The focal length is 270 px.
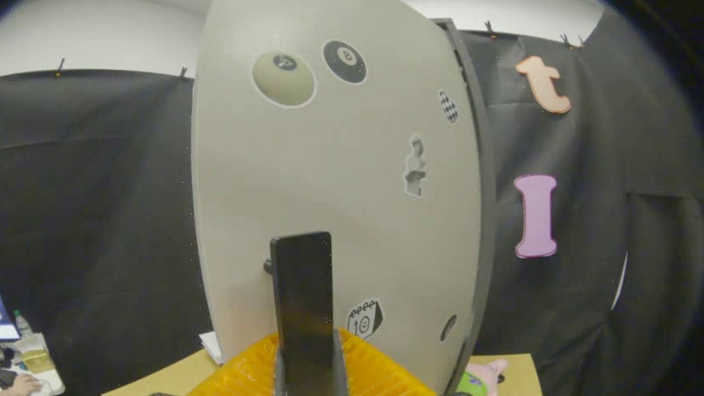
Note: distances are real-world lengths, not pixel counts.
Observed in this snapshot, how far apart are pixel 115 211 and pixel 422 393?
112.1 centimetres

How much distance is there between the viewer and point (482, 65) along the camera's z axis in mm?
810

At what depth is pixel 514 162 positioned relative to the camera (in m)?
0.80

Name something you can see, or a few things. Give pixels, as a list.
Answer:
- door (342, 173)

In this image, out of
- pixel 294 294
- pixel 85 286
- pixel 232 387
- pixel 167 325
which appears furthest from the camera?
pixel 167 325

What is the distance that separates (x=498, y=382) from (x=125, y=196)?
1.44 meters

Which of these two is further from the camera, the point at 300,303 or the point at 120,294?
the point at 120,294

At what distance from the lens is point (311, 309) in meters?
0.12

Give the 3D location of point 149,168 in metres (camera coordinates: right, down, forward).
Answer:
(-0.803, -0.162, 0.868)

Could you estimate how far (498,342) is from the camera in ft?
2.60

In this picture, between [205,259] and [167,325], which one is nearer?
[205,259]

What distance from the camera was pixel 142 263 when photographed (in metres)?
0.80

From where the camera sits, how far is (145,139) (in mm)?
853

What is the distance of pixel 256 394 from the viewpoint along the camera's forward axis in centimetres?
6.9

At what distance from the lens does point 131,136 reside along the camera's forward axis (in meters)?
0.80

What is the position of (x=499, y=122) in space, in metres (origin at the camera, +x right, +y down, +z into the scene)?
(0.526, -0.311, 0.809)

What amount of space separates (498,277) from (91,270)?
149.0 centimetres

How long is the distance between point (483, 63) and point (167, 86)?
134.9 cm
